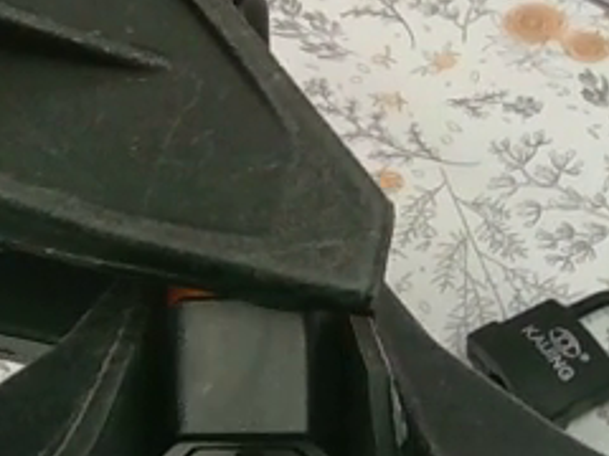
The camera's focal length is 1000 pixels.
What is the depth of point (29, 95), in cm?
11.8
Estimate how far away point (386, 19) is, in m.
0.672
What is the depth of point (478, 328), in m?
0.496
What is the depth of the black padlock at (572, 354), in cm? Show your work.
Real size ≈ 5.2 cm
Opposite edges: (551, 302), (593, 405)
Size in pixels = √((593 − 551)² + (405 − 302)²) = 111 px
Distance from the camera = focal length × real size / size in pixels = 1000 × 5.2 / 111 = 46.8 cm
